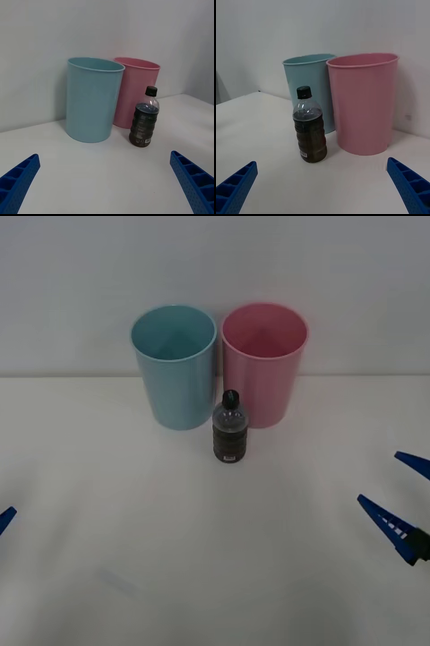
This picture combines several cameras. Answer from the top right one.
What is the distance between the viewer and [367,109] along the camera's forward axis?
1.243ft

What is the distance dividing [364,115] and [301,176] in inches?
7.73

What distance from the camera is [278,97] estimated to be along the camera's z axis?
925 mm

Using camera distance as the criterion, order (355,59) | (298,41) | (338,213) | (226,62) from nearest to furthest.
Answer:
(338,213) < (355,59) < (298,41) < (226,62)

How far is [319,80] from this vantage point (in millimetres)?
467

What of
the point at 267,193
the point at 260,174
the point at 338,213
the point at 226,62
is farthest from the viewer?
the point at 226,62

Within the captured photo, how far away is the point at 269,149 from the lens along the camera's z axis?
1.630 ft

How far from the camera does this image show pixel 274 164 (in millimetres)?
434

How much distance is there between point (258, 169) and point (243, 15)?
792 mm

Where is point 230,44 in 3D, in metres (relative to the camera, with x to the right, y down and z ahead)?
(-0.577, -0.388, 1.096)

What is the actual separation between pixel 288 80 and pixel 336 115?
176 millimetres

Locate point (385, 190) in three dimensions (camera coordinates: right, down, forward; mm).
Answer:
(121, 161, 328)

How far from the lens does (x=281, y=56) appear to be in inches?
30.73

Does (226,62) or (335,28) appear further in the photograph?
(226,62)

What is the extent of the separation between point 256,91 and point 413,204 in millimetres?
1111

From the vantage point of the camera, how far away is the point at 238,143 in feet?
1.80

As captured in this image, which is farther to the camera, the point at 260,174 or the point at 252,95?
the point at 252,95

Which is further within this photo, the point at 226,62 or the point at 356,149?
the point at 226,62

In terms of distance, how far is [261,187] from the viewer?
1.216 feet

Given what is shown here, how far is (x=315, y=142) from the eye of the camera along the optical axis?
0.40 meters

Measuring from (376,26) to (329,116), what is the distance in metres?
0.27

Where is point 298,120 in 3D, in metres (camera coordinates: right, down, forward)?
(-0.053, 0.030, 0.383)

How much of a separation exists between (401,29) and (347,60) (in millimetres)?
146
